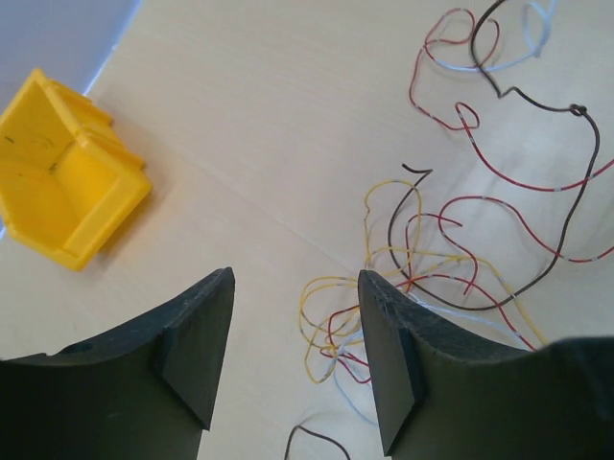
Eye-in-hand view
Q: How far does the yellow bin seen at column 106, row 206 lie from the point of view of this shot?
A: 360 mm
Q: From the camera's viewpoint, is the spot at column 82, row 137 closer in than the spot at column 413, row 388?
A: nope
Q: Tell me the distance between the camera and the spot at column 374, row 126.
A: 307 mm
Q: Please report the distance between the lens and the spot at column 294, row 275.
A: 310 mm
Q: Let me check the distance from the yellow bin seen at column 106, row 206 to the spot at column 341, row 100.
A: 243 mm
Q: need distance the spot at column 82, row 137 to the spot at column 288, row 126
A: 185 mm
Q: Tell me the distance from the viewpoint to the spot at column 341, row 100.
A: 325 mm
